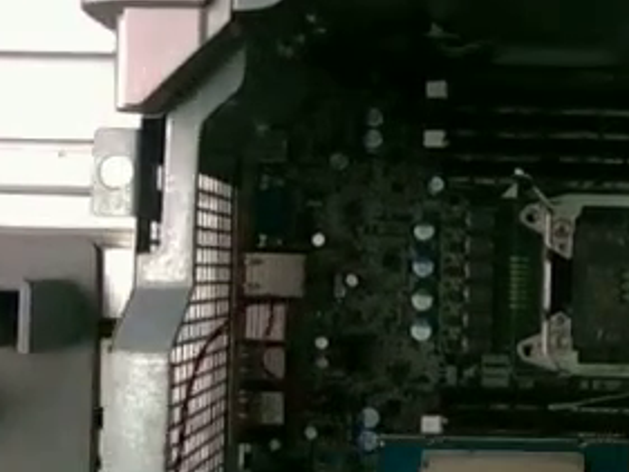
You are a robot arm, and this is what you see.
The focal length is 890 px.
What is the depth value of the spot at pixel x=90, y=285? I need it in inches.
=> 16.1
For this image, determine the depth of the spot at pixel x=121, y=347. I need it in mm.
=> 232
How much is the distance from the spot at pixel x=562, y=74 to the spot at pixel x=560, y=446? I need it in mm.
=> 237
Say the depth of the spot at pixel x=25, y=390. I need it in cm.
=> 41.0
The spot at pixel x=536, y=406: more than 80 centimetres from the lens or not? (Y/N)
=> N.
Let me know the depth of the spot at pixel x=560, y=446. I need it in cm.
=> 15.9
